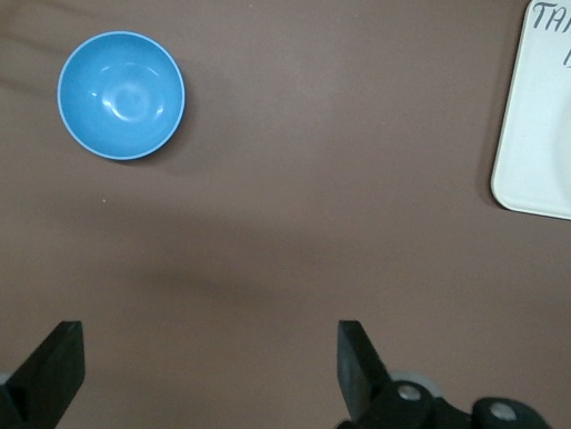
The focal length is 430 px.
[INFO] lens-to-blue bowl distance (centimetres): 50
[INFO] est. distance the blue bowl near (121, 97) to the tray near (547, 117) (centimetres): 51
[INFO] width of the blue bowl in scene (centimetres): 14
[INFO] the tray observed depth (centimetres): 51
